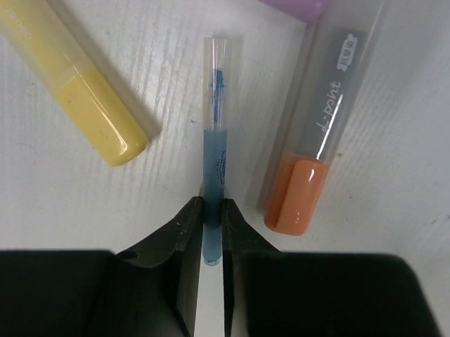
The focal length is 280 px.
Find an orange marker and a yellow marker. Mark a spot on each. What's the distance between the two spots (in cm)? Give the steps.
Orange marker: at (339, 53), depth ≈ 11.4 cm
Yellow marker: at (33, 28), depth ≈ 10.9 cm
Offset in the image plane ≈ 12.6 cm
Depth offset = 11.4 - 10.9 = 0.5 cm
Straight-line distance = √(offset in the image plane² + depth offset²) = √(12.6² + 0.5²) = 12.6 cm
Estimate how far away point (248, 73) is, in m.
0.123
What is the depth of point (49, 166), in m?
0.152
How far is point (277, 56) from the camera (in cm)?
12.0
